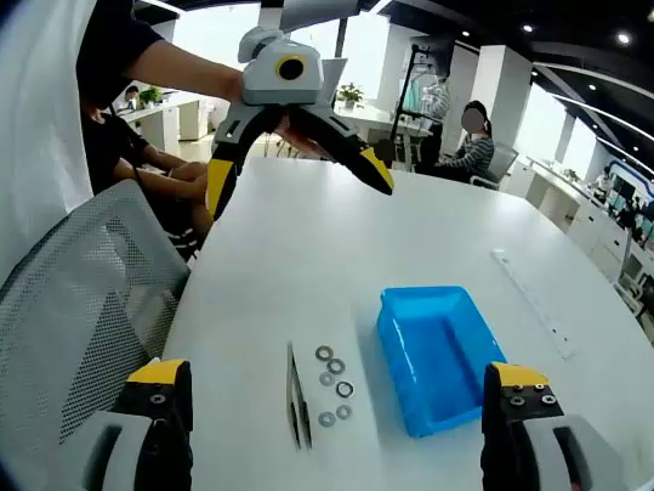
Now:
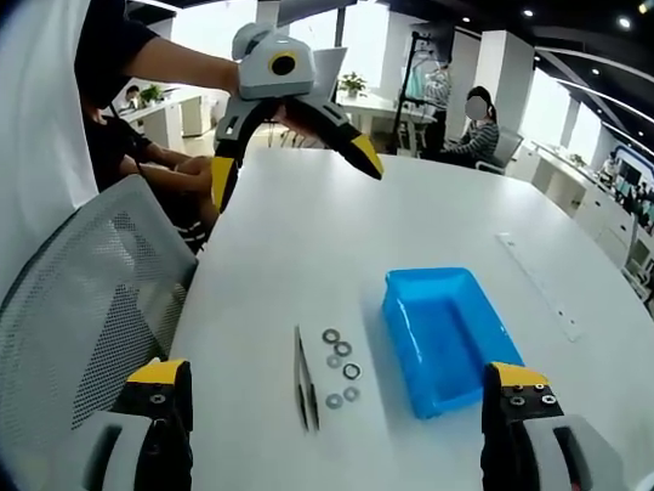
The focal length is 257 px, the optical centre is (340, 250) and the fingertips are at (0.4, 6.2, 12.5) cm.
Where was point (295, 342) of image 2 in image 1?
[288, 358]
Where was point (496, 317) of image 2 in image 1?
[491, 336]
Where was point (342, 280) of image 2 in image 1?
[337, 295]
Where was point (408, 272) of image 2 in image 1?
[403, 290]
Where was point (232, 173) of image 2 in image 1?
[230, 178]
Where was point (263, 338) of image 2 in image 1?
[256, 353]
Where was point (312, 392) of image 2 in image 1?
[305, 410]
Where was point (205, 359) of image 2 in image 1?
[196, 371]
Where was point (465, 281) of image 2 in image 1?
[460, 299]
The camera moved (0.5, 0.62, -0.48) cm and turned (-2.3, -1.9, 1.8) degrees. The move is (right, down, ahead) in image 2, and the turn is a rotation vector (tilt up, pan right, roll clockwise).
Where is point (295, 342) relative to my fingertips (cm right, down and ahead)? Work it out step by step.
Same point in image 1: (288, 358)
Lens distortion: small
With the camera's turn undone = (288, 358) rotated by (2.3, 1.9, -1.8) degrees = (301, 347)
Parallax in x = 301 − 295 = 6 px, too small to triangulate
Depth by eye ≈ 26.2 cm
Right of the camera ≈ -4.8 cm
Down from the camera ≈ 9.9 cm
From the fingertips = (right, down, depth) − fingertips = (-4.8, 9.9, 26.2) − (0.4, 6.2, 12.5) = (-5.2, 3.7, 13.7) cm
Between the fingers? no
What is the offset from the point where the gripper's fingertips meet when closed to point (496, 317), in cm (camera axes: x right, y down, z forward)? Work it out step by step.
Same point in image 1: (491, 336)
Lens distortion: too large to triangulate
Depth by eye ≈ 24.7 cm
Right of the camera ≈ 17.9 cm
Down from the camera ≈ 7.7 cm
From the fingertips = (right, down, depth) − fingertips = (17.9, 7.7, 24.7) − (0.4, 6.2, 12.5) = (17.5, 1.5, 12.2) cm
Between the fingers? no
